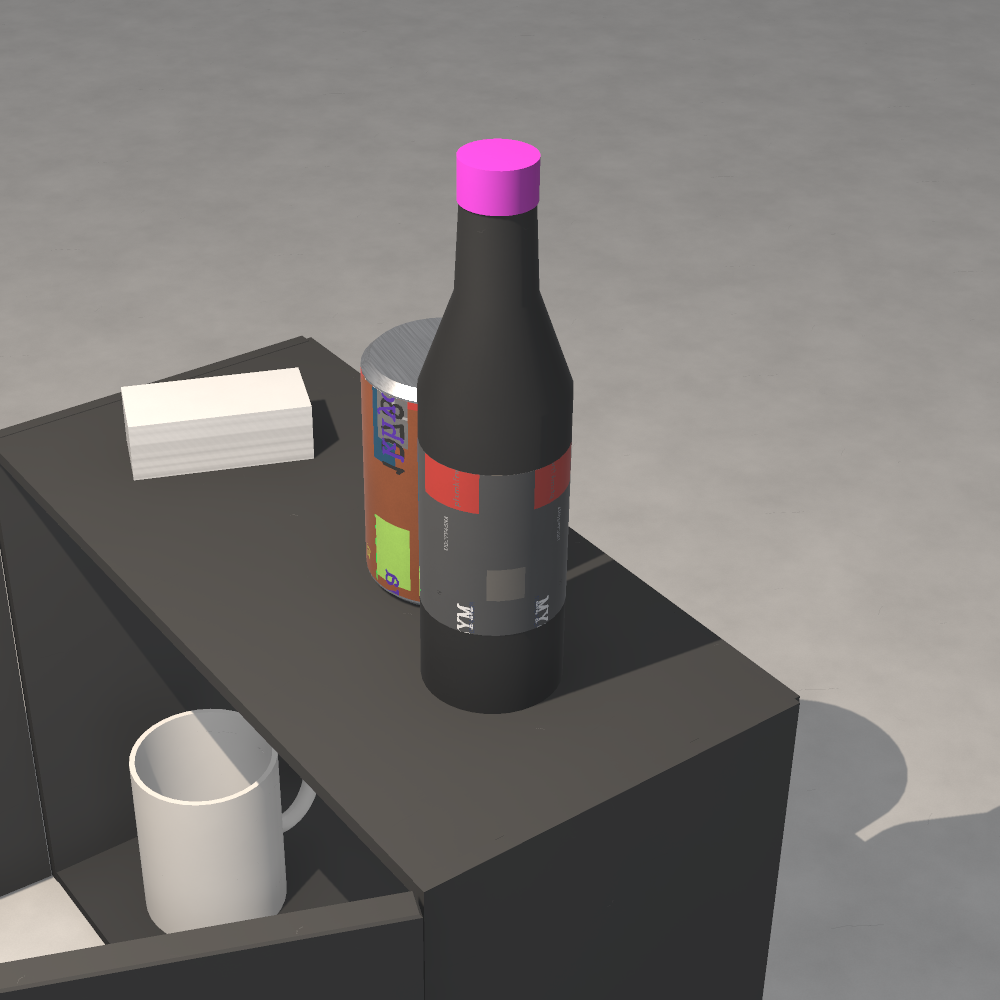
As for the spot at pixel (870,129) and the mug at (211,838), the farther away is the spot at pixel (870,129).
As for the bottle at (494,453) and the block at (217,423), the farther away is the block.
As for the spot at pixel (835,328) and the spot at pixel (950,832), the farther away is the spot at pixel (835,328).
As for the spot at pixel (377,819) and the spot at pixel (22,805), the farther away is the spot at pixel (22,805).
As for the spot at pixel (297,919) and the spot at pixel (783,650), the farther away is the spot at pixel (783,650).
